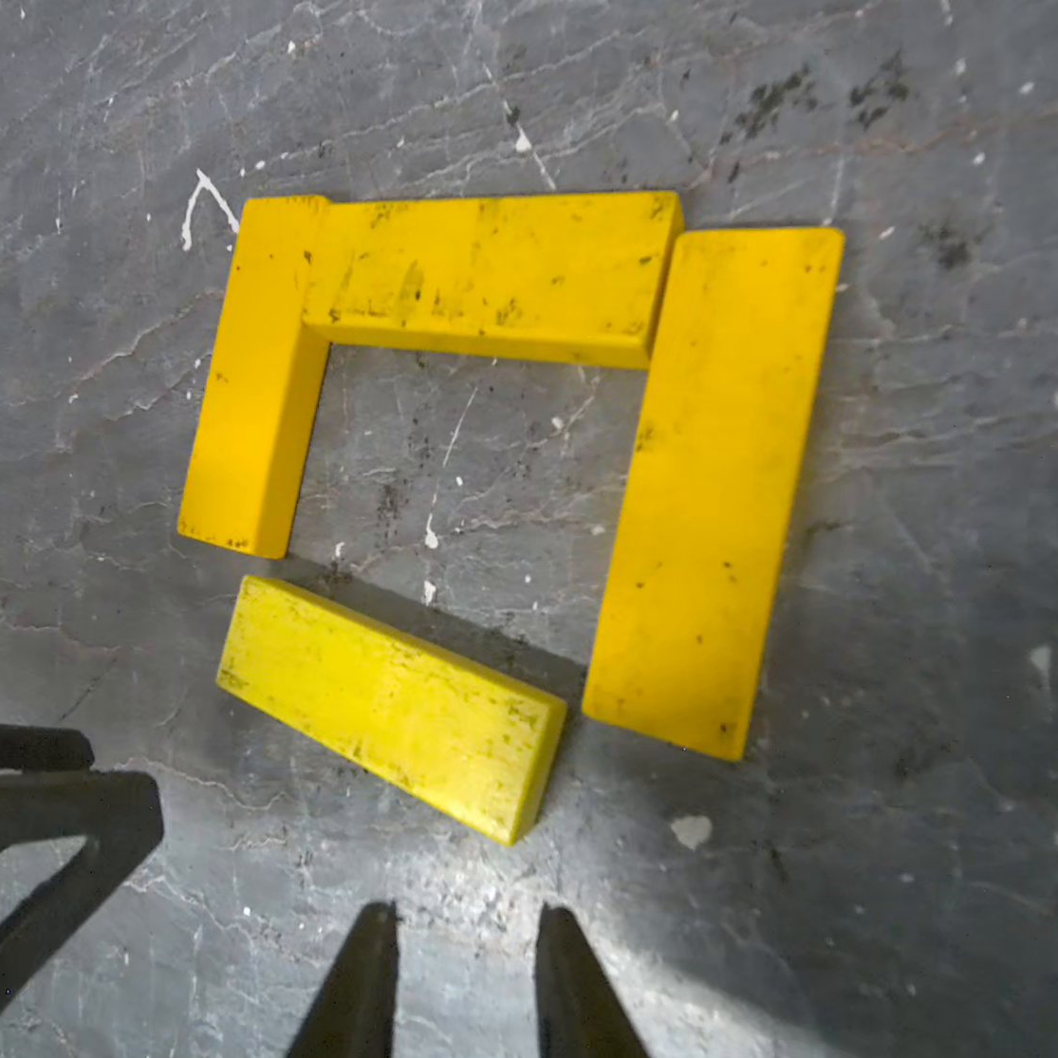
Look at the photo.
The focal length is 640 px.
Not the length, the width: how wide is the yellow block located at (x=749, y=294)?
2.9 centimeters
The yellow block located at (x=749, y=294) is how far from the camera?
11.6 centimeters
